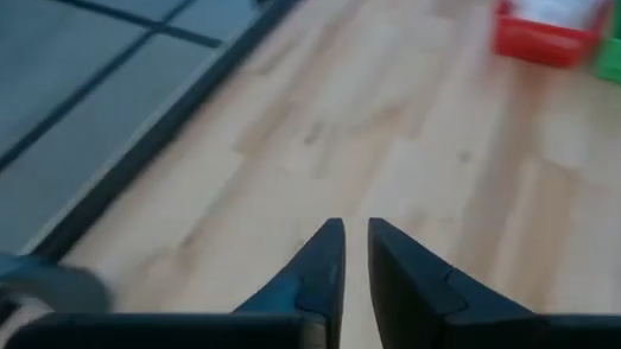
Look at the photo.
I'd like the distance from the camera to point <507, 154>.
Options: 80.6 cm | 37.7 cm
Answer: 37.7 cm
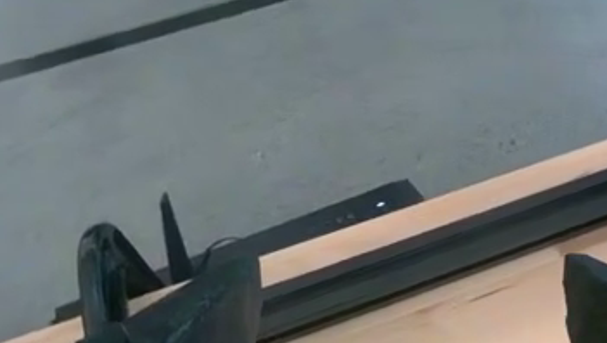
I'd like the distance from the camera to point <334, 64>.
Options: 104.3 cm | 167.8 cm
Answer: 167.8 cm
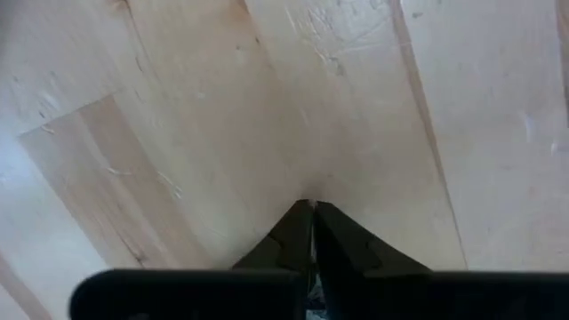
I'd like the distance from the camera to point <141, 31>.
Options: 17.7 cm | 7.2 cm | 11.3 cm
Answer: 7.2 cm
